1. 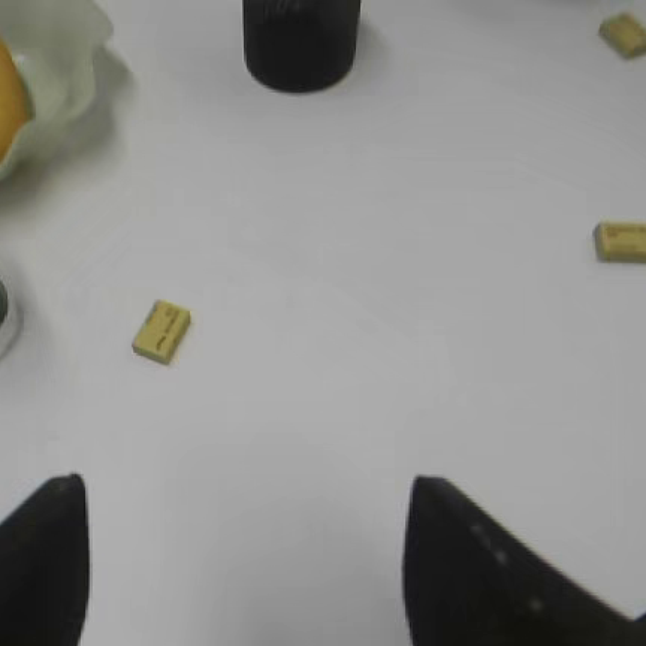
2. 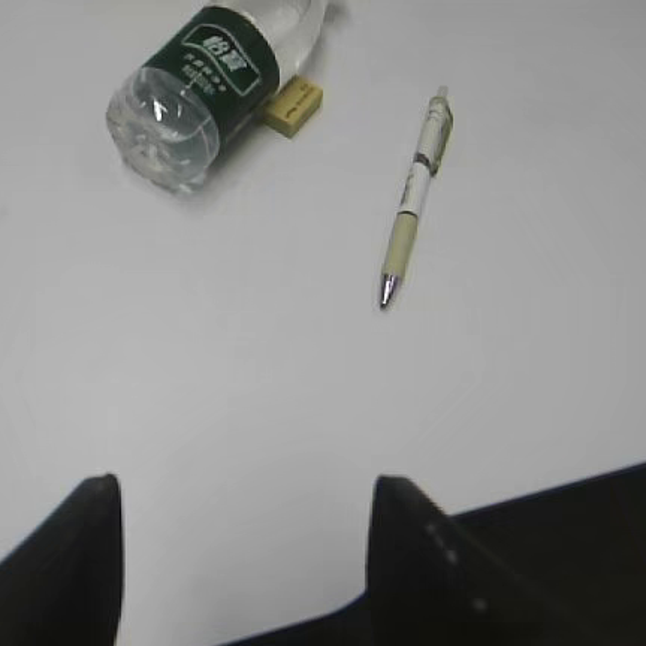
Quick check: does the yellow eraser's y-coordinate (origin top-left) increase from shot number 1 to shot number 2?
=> no
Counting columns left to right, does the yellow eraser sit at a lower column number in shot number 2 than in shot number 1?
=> no
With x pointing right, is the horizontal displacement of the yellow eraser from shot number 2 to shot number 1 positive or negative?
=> negative
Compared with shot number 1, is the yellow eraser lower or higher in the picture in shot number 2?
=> higher
